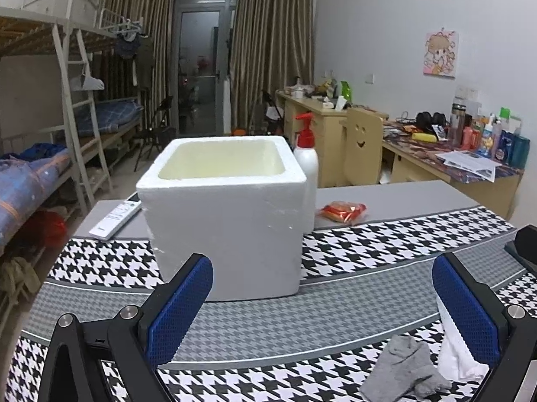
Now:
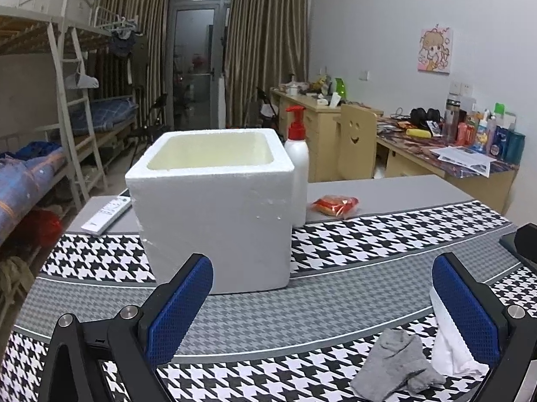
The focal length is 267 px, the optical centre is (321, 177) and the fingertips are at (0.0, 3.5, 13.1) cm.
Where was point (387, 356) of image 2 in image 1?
[395, 362]
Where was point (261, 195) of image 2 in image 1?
[273, 205]
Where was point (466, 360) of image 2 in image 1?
[472, 365]
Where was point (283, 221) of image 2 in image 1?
[294, 230]
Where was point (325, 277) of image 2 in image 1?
[334, 284]
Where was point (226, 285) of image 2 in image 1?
[236, 293]
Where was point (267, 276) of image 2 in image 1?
[276, 284]
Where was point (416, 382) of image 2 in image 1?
[424, 387]
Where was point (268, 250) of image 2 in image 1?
[276, 257]
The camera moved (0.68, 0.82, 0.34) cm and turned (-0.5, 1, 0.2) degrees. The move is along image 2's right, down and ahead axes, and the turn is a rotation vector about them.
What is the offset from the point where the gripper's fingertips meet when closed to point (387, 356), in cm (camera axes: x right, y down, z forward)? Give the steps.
Match in image 1: (395, 362)
Lens distortion: too large to triangulate
Estimated depth ≈ 20.9 cm
Right of the camera ≈ 6.3 cm
Down from the camera ≈ 17.3 cm
From the fingertips = (right, down, depth) - fingertips = (6.3, 17.3, 20.9) - (0.0, 3.5, 13.1) = (6.3, 13.8, 7.8) cm
Is that point where the fingertips would close? no
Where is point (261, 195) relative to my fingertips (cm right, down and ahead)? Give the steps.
Match in image 1: (273, 205)
Lens distortion: small
Without the rotation = (273, 205) rotated by (0.5, -1, -0.2) degrees = (268, 203)
Disparity in y = 203 - 195 = 8 px, too small to triangulate
Estimated depth ≈ 25.1 cm
Right of the camera ≈ -5.8 cm
Down from the camera ≈ 1.7 cm
From the fingertips = (right, down, depth) - fingertips = (-5.8, 1.7, 25.1) - (0.0, 3.5, 13.1) = (-5.8, -1.8, 12.0) cm
Is that point where the fingertips would close? no
